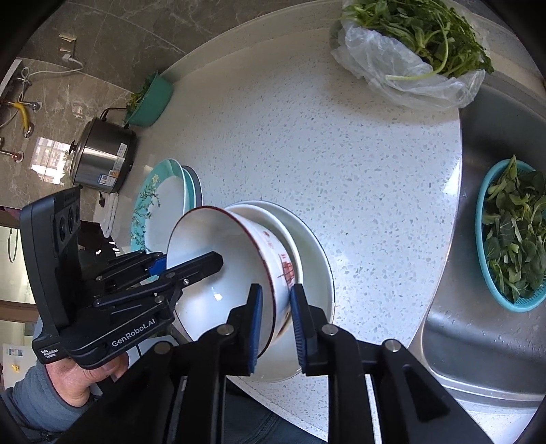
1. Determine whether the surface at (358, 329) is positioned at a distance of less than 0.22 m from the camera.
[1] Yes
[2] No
1
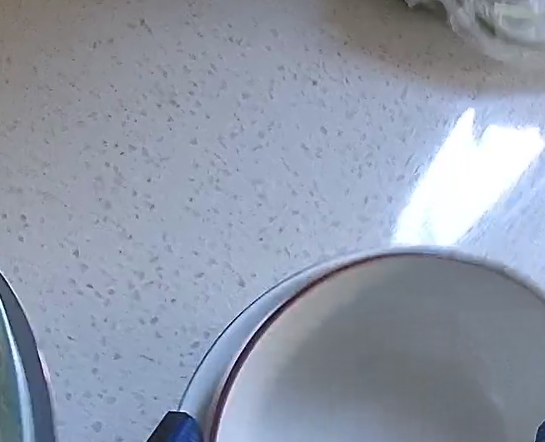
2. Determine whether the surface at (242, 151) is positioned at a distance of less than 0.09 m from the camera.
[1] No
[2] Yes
1
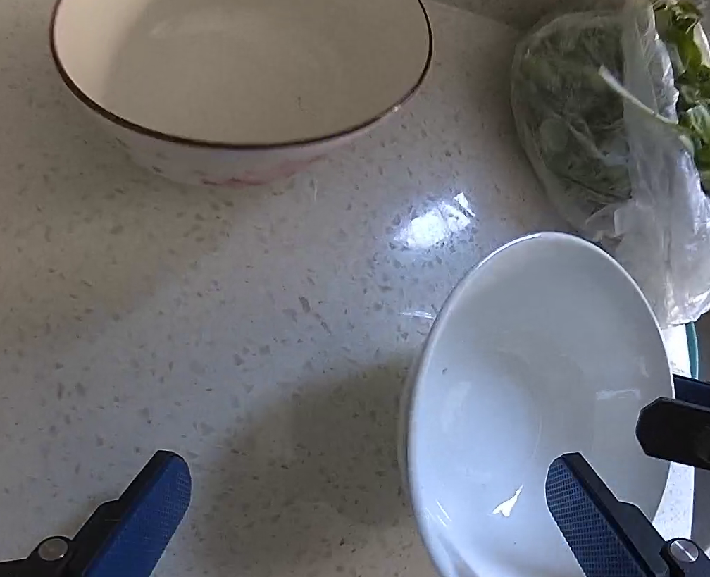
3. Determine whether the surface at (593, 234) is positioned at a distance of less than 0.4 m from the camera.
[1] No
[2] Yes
2
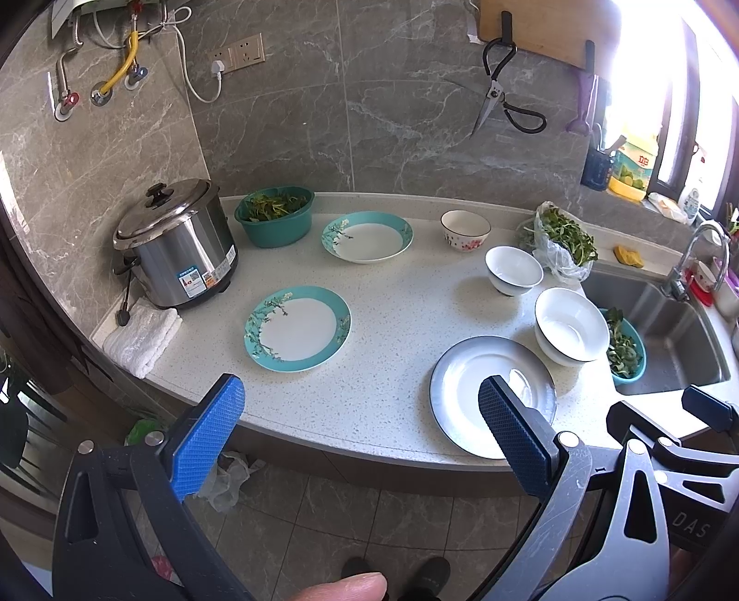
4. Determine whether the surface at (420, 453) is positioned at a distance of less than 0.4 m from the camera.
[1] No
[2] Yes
2
